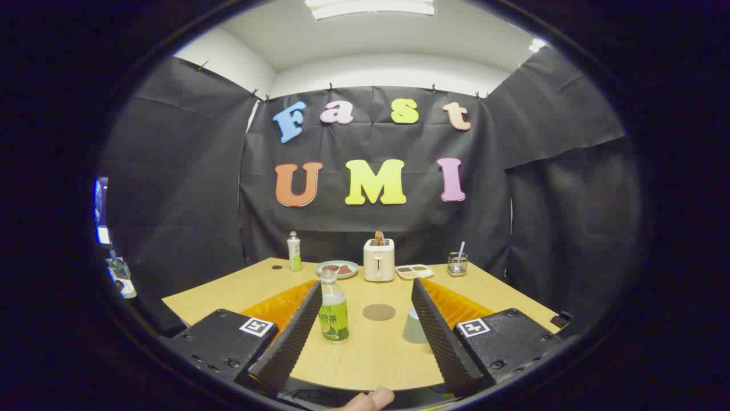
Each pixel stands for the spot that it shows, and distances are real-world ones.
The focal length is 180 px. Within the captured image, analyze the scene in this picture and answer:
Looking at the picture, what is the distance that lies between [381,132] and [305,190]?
626 mm

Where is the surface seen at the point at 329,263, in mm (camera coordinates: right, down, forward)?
(-206, 317, 892)

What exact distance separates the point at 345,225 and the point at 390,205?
0.288 m

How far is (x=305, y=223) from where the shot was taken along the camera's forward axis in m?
1.024

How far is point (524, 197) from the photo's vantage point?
807 millimetres

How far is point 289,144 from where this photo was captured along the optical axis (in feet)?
3.493

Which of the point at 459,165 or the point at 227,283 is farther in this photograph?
the point at 459,165

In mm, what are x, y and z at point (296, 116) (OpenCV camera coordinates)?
(-524, -759, 1065)

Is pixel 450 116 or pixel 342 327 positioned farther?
pixel 450 116

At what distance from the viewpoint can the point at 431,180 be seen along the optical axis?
1029 mm

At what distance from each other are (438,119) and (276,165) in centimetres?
114.6

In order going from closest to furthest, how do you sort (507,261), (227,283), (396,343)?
1. (396,343)
2. (227,283)
3. (507,261)

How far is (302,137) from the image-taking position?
1070 mm

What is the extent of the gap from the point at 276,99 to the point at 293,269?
1.418m

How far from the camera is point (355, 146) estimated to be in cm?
107.4

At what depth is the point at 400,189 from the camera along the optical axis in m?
1.040

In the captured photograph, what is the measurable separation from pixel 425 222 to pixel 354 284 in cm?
56.2

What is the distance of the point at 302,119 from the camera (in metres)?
1.069

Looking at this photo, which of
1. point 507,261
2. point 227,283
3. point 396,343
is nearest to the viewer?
point 396,343

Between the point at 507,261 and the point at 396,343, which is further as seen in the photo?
the point at 507,261

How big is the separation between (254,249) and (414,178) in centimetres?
113.0

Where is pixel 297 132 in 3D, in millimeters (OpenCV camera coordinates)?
(-486, -597, 1066)

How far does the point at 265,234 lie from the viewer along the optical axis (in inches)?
39.93
